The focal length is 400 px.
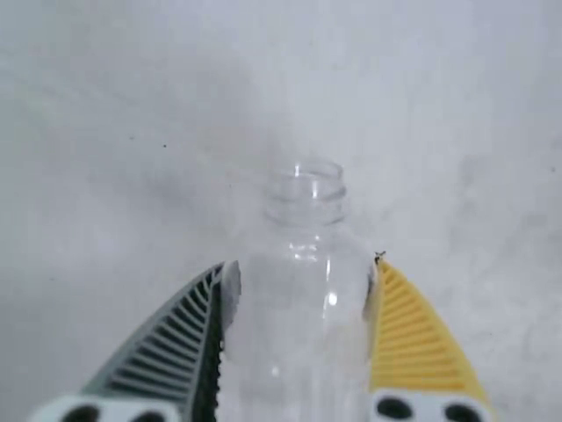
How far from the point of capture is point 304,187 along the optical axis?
149 mm

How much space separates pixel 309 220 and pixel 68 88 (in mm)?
100

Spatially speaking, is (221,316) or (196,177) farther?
(196,177)

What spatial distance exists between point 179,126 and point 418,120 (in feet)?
0.29

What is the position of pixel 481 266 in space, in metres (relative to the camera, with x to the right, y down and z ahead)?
(0.077, 0.021, 0.153)

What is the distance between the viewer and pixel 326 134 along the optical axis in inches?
5.81

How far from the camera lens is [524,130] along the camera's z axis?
5.86 inches

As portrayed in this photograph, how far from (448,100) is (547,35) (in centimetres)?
4.4

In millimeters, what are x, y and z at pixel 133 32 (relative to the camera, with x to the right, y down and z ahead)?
(-54, -65, 144)

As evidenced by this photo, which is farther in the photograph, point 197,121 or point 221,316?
point 197,121

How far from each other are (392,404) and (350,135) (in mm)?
97

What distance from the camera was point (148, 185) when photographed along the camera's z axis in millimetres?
149

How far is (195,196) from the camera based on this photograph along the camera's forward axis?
14.9 cm

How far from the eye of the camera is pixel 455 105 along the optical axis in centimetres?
14.7

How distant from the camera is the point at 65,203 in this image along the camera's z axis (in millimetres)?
149

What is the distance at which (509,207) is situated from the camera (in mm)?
151
